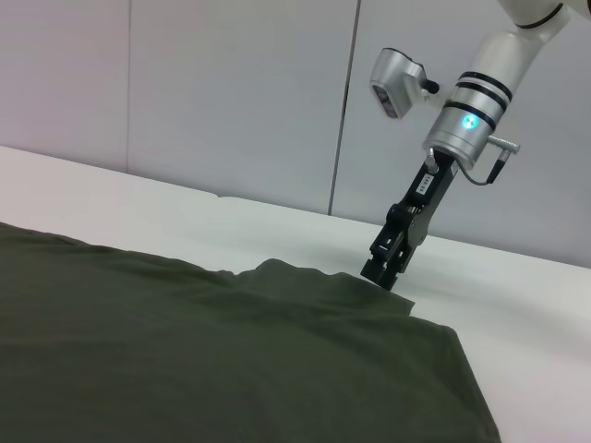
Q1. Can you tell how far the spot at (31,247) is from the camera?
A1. 62.5 centimeters

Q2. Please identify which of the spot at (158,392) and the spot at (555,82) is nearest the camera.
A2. the spot at (158,392)

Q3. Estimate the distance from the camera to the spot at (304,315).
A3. 53.2 centimeters

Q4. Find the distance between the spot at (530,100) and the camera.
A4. 77.5 centimeters

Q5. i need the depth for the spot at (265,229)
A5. 79.5 centimeters

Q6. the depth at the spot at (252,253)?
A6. 69.5 centimeters

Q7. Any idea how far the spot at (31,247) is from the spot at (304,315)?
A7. 31.7 centimeters

